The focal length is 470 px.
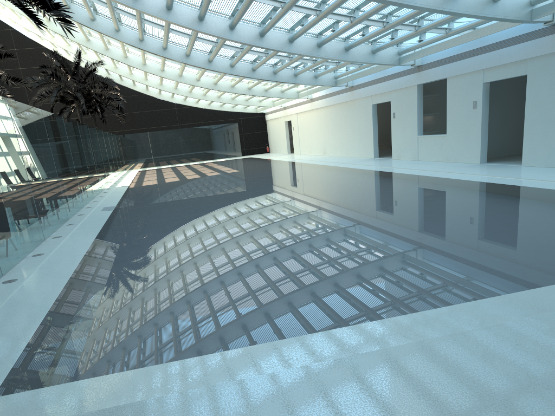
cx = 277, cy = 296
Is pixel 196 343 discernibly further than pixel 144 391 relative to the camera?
Yes

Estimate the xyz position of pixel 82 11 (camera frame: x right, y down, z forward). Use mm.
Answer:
(-7682, -11204, 18579)

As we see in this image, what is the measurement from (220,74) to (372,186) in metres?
14.5

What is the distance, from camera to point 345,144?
79.3 feet

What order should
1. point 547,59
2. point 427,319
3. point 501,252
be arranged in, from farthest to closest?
point 547,59 > point 501,252 > point 427,319

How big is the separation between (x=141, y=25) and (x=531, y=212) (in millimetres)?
15514

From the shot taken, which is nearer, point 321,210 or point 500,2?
point 321,210

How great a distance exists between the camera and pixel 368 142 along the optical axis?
70.3 feet

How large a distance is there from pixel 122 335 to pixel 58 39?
31652mm

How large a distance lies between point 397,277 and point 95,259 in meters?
4.80

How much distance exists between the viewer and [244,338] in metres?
3.92

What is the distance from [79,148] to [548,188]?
1407 cm

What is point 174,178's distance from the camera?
23.3 m

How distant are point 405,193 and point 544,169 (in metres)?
3.89

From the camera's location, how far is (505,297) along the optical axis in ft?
13.6

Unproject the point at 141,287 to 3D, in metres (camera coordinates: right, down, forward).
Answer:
(-1.64, -0.10, 5.68)

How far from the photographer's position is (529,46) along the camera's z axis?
11702mm

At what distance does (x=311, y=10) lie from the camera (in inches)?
483

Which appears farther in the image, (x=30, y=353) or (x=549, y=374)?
(x=30, y=353)

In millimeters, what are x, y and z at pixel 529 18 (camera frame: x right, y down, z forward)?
(5591, -6160, 10494)

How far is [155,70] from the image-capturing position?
82.7 feet

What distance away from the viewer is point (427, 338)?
348 centimetres

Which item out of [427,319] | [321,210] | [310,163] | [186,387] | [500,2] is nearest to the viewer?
[186,387]
